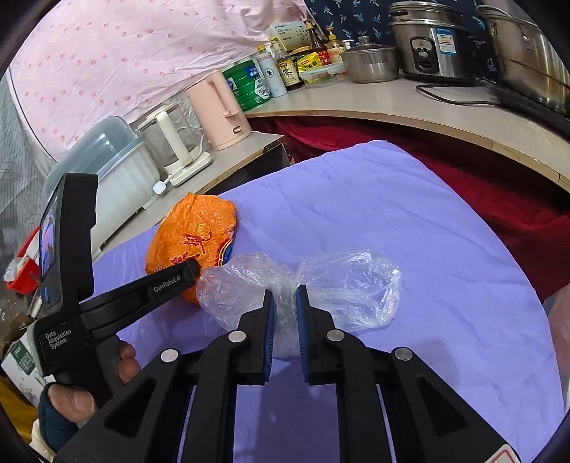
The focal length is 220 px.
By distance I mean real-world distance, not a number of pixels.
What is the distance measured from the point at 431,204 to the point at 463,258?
0.231ft

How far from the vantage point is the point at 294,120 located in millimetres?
541

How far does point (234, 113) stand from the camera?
537mm

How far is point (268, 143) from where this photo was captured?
1.721 feet

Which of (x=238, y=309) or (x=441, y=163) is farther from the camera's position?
(x=441, y=163)

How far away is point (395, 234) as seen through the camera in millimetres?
180

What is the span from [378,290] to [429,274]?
0.149 ft

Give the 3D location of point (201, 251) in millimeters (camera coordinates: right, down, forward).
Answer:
(-85, 12, 210)

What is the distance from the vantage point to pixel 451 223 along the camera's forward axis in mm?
163

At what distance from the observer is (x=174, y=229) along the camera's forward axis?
22.4 centimetres

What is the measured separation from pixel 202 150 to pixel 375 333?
646 millimetres

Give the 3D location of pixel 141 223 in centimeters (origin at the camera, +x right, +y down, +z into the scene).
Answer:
(-37.3, -4.1, 48.2)

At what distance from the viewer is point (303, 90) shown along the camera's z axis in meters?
0.661

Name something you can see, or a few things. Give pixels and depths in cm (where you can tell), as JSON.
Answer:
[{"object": "rice cooker", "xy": [431, 43]}, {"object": "curved shelf", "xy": [427, 107], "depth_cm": 27.4}, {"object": "crumpled clear plastic bag", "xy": [349, 285]}, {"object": "orange bag", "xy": [192, 239], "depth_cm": 21.9}, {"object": "cloth", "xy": [392, 199], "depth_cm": 20.9}]

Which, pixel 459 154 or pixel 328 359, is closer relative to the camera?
pixel 328 359

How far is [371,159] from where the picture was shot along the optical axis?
0.269 m

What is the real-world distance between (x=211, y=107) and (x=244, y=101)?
0.178 metres

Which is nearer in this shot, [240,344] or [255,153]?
[240,344]
